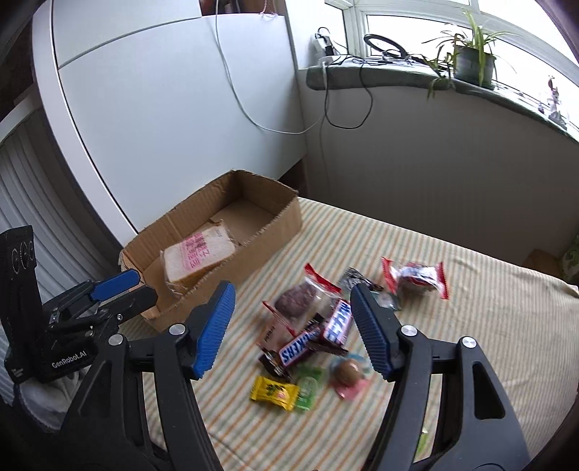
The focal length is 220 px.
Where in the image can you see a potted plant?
(470, 62)

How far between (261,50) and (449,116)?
0.52 metres

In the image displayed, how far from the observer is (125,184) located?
0.31 meters

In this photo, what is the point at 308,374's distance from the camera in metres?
0.19

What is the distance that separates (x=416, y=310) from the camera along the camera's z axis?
8.61 inches

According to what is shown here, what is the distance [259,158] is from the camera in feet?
1.95

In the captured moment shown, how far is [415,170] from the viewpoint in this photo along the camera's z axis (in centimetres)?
57.7

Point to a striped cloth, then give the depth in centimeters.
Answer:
(452, 326), 19.0 centimeters

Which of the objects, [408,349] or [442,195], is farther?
[442,195]

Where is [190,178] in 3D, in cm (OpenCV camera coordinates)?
(-21.2, -10.8, 43.1)

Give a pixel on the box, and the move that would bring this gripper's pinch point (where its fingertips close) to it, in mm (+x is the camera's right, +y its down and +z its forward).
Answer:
[279,221], offset (-16, -46, 149)

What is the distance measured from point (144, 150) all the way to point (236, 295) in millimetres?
301

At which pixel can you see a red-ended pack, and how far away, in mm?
(416, 275), 219 mm

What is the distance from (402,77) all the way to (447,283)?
0.51 meters

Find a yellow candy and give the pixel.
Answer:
[275,393]

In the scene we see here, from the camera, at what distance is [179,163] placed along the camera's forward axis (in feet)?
1.30

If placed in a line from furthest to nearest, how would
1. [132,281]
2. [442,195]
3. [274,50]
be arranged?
[442,195] → [274,50] → [132,281]

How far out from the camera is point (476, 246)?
57.4 centimetres

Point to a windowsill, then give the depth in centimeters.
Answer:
[398, 78], 43.7 centimeters

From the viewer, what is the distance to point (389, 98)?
492mm

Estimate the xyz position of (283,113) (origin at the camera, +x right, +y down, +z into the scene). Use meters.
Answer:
(-0.021, -0.347, 0.611)

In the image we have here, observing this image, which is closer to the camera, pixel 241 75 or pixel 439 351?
pixel 439 351

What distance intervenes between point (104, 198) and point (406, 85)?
71.3 centimetres
